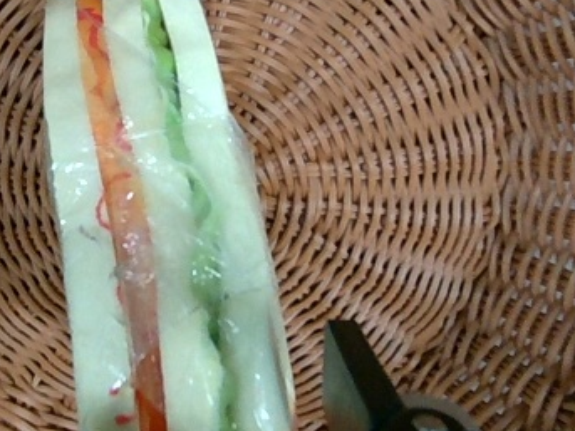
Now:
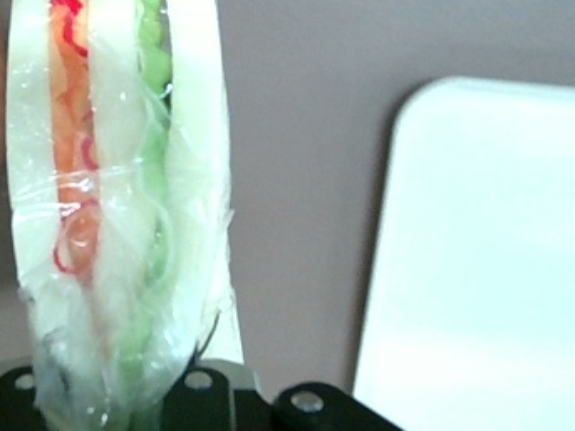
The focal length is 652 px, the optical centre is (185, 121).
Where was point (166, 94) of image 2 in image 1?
moved
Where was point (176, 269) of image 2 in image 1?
moved
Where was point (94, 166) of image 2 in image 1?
moved
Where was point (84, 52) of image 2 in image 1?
moved
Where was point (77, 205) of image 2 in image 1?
moved
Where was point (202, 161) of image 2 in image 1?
moved
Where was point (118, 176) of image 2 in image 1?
moved
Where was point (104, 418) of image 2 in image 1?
moved
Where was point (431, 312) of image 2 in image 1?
out of view
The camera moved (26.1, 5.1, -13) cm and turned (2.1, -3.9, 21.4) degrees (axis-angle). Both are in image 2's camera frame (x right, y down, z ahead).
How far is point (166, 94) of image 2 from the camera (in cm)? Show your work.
Match in image 1: it moved, so can't triangulate
Depth by eye ≈ 12.8 cm
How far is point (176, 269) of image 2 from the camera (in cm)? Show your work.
Match in image 1: it moved, so can't triangulate
Depth by eye ≈ 12.0 cm
